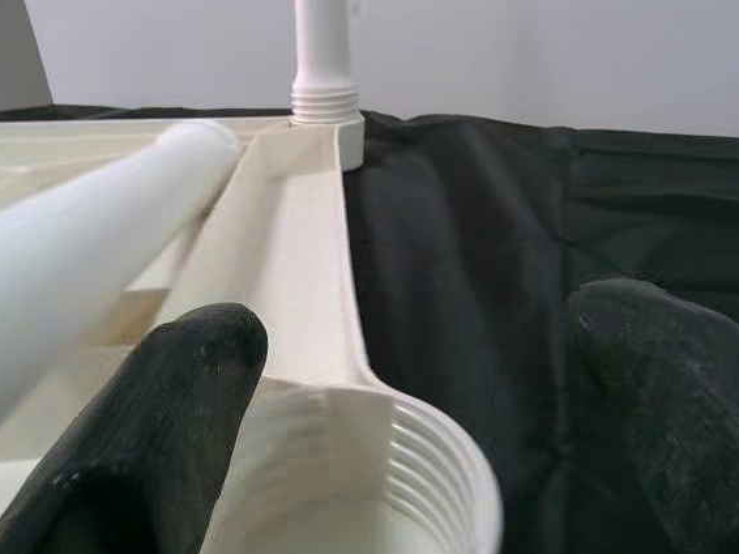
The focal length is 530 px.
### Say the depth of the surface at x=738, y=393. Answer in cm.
6.1 centimetres

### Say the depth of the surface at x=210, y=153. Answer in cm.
25.3 centimetres

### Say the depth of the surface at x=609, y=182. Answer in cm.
34.8 centimetres

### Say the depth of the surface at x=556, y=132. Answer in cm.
42.6 centimetres

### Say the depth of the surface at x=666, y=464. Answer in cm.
7.1 centimetres

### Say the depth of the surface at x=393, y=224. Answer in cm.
28.7 centimetres

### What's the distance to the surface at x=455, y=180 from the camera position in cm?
34.0 centimetres

